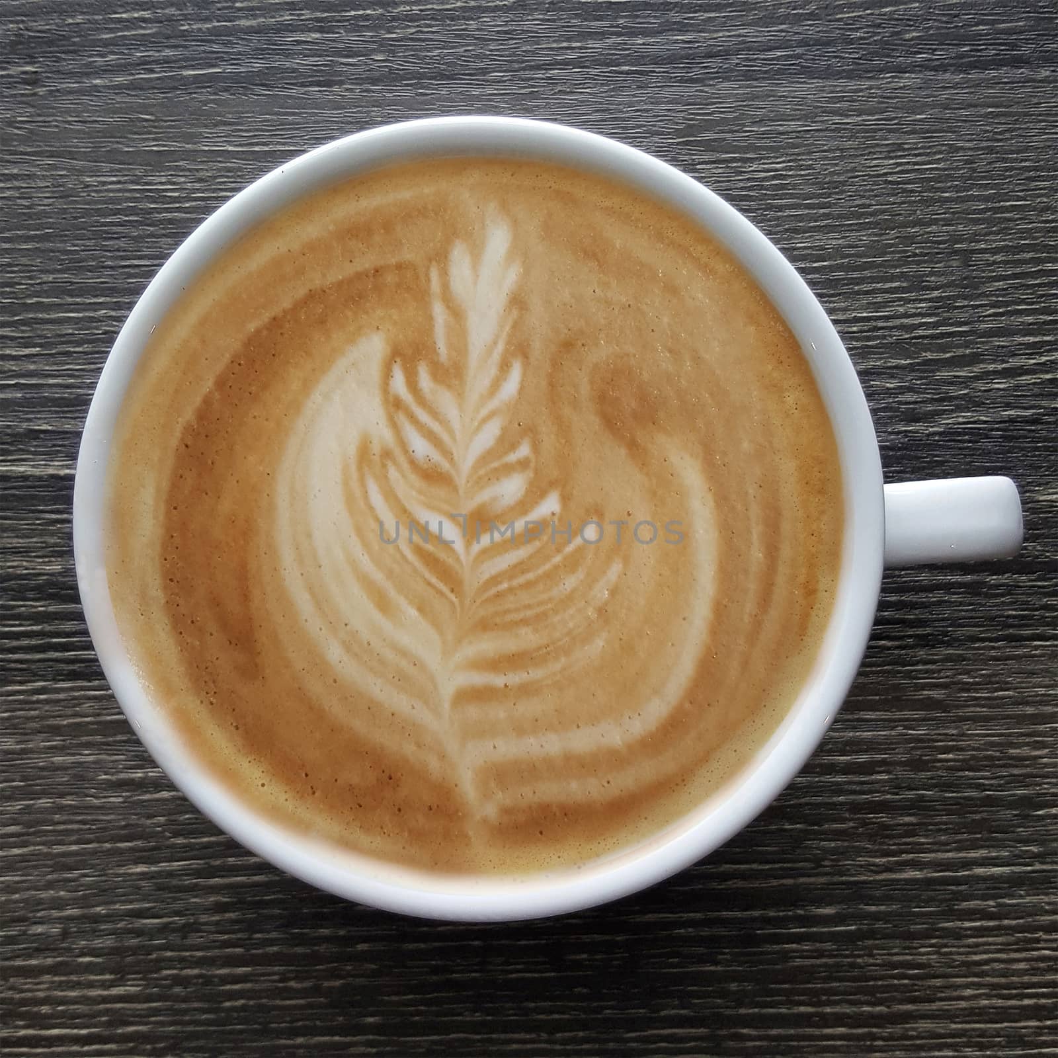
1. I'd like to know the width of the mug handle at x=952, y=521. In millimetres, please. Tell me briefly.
The width across the mug handle at x=952, y=521 works out to 11 mm.
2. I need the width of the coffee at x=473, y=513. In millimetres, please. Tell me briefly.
The width across the coffee at x=473, y=513 works out to 93 mm.
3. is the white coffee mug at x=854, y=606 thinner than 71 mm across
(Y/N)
N
